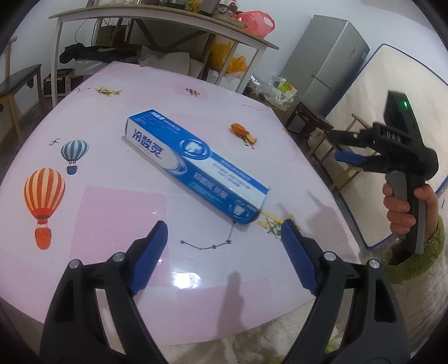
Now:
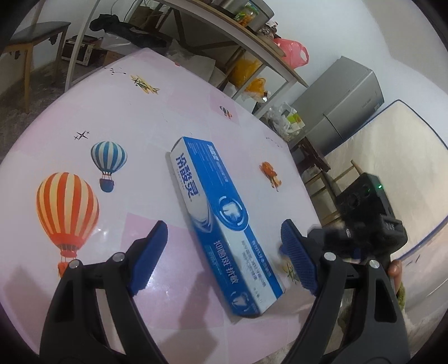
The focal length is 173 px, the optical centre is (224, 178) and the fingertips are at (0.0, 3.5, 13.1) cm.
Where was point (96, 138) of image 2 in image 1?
[65, 141]
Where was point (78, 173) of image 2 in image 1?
[52, 166]
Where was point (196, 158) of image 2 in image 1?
[147, 125]
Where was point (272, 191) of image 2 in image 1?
[247, 149]
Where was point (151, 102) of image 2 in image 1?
[113, 102]
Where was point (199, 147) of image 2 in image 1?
[145, 117]
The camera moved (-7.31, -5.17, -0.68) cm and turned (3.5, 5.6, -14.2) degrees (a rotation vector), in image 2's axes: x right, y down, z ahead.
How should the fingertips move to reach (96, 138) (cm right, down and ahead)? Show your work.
Same point in image 1: (65, 141)
Lens distortion: too large to triangulate
Depth ~ 14.3 cm
Right of the camera ~ -13.8 cm
Down from the camera ~ -4.3 cm
From the fingertips = (right, down, depth) - fingertips = (-13.8, -4.3, 14.3) - (0.0, 3.5, 13.1) = (-13.8, -7.8, 1.2) cm
If I closed now, would that point be between the fingertips? no
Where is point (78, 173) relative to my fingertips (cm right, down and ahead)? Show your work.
Same point in image 1: (52, 166)
Lens distortion: too large to triangulate
Depth ~ 11.3 cm
Right of the camera ~ -13.1 cm
Down from the camera ~ -0.5 cm
From the fingertips = (right, down, depth) - fingertips = (-13.1, -0.5, 11.3) - (0.0, 3.5, 13.1) = (-13.1, -4.0, -1.8) cm
If I closed now, would that point be between the fingertips? no
